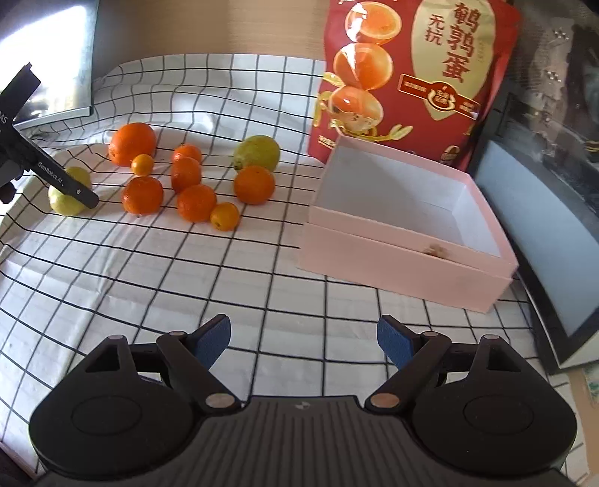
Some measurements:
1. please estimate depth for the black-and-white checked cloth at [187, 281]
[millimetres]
226
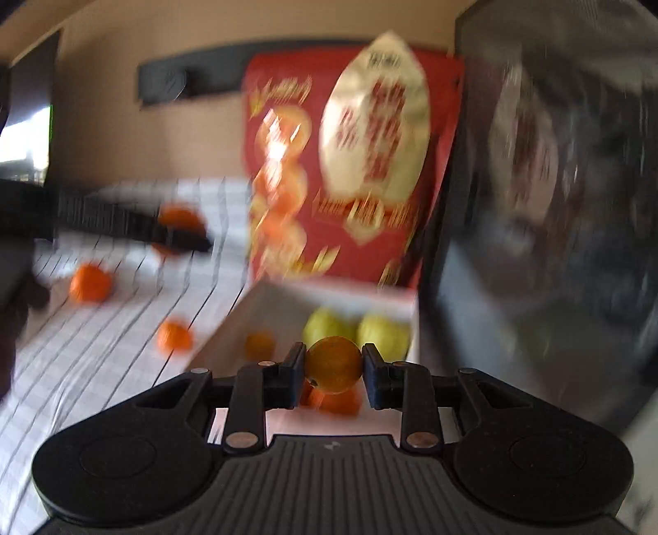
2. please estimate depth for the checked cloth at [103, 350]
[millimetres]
327
